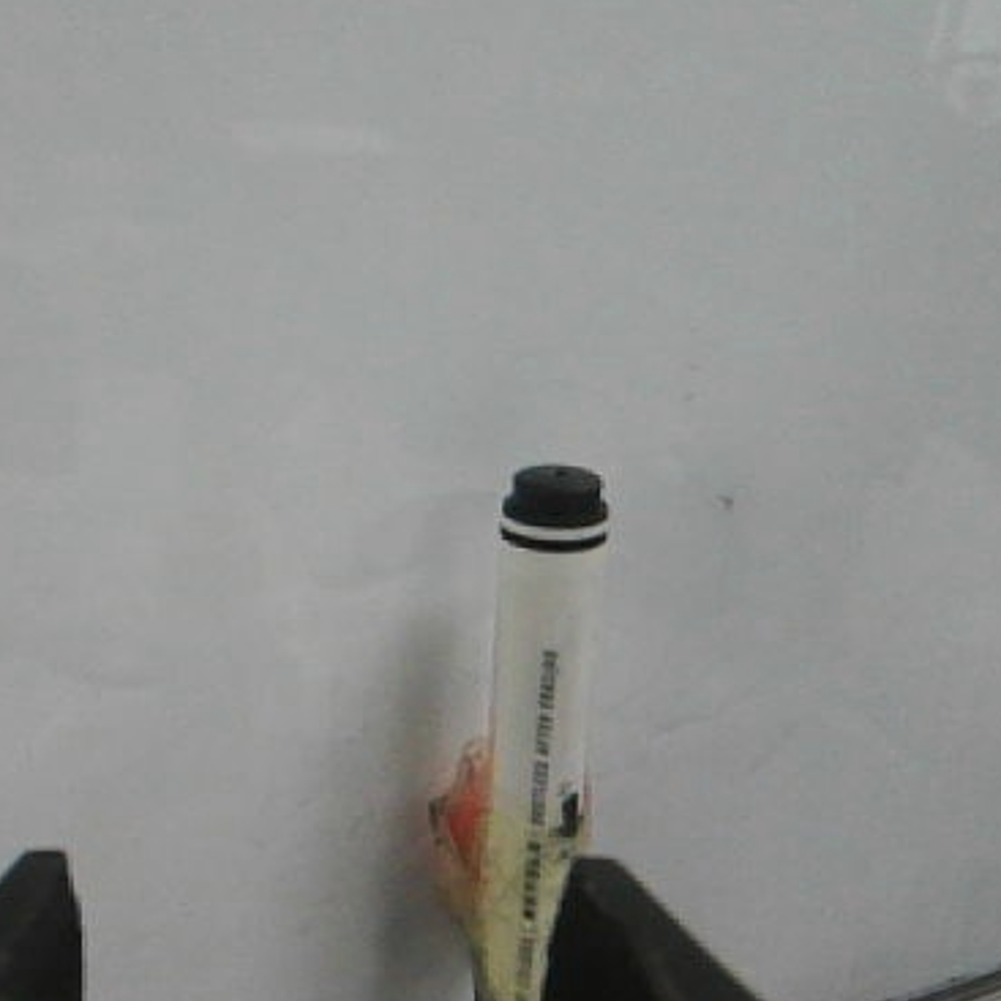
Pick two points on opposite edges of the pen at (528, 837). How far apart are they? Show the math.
Actual span ≈ 1.6 cm
Edge pixels: (478, 834), (584, 842)
Apparent span = √((584 - 478)² + (842 - 834)²) = 106 px
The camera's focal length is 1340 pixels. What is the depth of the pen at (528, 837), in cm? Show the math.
Distance = focal length × actual span / apparent span = 1340 × 1.6 / 106 = 20.2 cm
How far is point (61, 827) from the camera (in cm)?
17.5
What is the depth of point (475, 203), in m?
0.179
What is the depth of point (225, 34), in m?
0.159
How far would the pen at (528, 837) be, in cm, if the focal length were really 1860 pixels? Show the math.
Distance = focal length × actual span / apparent span = 1860 × 1.6 / 106 = 28.1 cm
